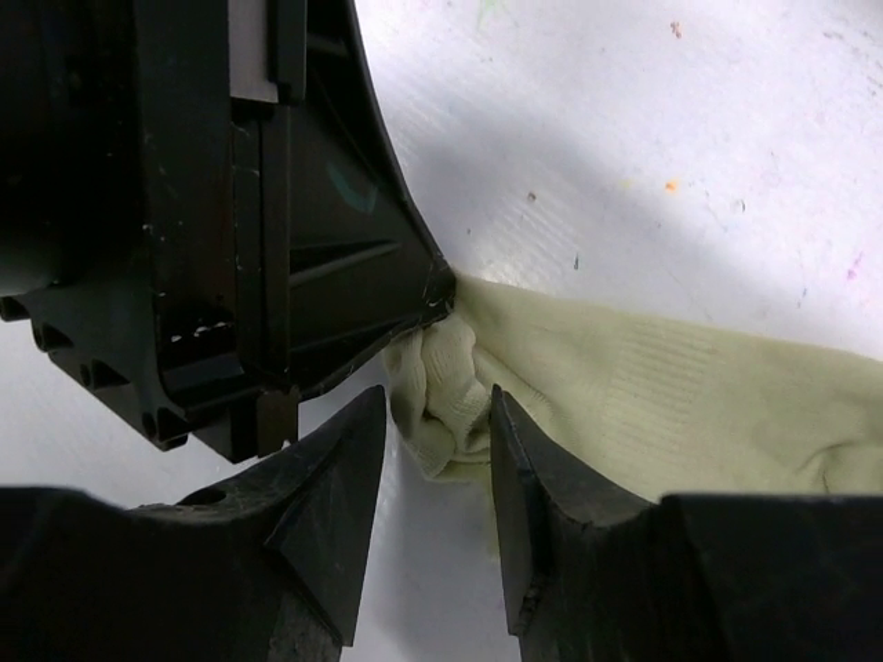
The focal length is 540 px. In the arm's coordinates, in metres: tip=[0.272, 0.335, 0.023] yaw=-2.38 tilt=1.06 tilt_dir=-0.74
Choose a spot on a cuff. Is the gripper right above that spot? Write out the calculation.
Cuff: at (446, 393)
Where the gripper would land: (436, 396)
Offset right in the image ≈ 0.002 m
Offset up in the image ≈ 0.001 m
Image right, in the arm's axes = (cos(yaw), sin(yaw)) = (cos(-2.38), sin(-2.38)) = (-0.724, -0.690)
Image up, in the arm's axes = (-sin(yaw), cos(yaw)) = (0.690, -0.724)
Move = offset right × image right + offset up × image up = 0.002 × (-0.724, -0.690) + 0.001 × (0.690, -0.724) = (-0.001, -0.002) m
Goal = tip + move = (0.272, 0.335) + (-0.001, -0.002) = (0.271, 0.333) m
Length of the move = √((-0.001)² + (-0.002)²) = 0.002 m
Lined up (within 0.02 m)? 0.002 < 0.02, so yes
